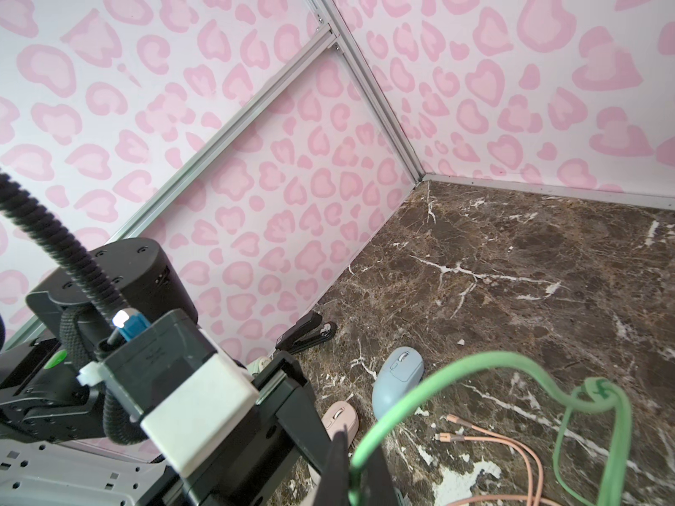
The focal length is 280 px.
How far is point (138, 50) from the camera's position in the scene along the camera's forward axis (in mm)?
528

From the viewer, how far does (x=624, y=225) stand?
0.37 metres

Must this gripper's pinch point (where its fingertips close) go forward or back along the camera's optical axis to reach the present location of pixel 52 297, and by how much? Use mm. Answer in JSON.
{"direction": "forward", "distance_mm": 61}

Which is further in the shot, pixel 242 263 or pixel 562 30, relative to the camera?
pixel 242 263

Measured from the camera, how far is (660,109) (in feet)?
1.04

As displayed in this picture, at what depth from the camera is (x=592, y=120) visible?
0.38m

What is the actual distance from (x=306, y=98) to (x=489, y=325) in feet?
1.91

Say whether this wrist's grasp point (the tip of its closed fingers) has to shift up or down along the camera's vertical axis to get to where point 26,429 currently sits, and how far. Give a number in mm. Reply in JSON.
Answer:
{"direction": "down", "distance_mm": 62}

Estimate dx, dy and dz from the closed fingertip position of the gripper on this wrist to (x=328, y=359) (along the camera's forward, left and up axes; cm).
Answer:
(47.8, 2.1, -14.9)

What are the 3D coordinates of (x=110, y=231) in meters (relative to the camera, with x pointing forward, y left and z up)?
(0.588, 0.451, 0.039)

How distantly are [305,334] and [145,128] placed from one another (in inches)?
19.80

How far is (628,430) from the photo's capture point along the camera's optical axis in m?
0.25

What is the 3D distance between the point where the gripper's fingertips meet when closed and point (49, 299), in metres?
0.17

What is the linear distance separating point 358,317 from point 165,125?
0.52m

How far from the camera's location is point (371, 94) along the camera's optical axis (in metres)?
0.69

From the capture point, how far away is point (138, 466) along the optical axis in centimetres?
40.8

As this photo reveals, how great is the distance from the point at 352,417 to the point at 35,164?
71.0 cm

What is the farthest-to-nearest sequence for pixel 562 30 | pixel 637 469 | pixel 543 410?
1. pixel 562 30
2. pixel 543 410
3. pixel 637 469

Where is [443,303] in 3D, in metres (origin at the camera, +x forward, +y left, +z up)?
(0.478, -0.183, -0.082)

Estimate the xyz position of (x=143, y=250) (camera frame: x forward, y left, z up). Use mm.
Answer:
(185, 122, 1)

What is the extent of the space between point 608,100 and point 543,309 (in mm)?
266

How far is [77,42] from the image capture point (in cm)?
49.6

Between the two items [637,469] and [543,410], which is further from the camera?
[543,410]

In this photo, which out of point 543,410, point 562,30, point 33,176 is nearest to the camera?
point 543,410

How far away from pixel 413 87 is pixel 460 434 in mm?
600

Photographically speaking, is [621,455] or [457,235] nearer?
[621,455]

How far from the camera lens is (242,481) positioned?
16.2 cm
